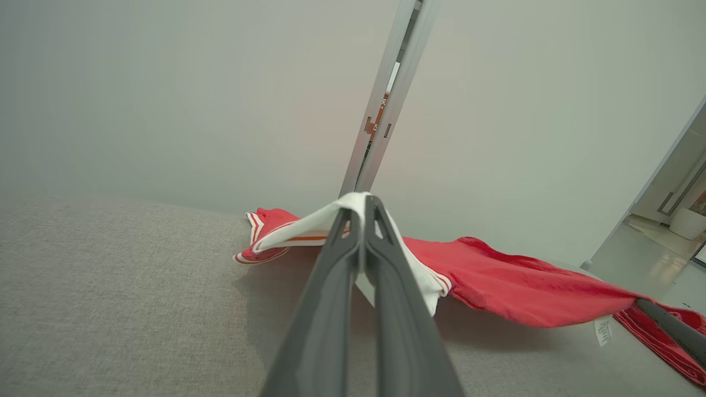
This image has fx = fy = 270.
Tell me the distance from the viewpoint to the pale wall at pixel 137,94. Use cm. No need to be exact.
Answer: 51 cm
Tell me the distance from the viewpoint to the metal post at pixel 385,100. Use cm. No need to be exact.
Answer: 61 cm
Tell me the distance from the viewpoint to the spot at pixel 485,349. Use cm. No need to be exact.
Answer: 26 cm
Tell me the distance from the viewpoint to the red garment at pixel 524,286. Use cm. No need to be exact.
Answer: 30 cm
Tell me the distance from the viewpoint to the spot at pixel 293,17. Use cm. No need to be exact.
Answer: 51 cm
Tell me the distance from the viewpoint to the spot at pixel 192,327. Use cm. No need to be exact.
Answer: 19 cm
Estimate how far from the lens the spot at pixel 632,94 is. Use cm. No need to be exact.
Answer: 72 cm
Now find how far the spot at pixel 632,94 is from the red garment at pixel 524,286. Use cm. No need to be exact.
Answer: 83 cm
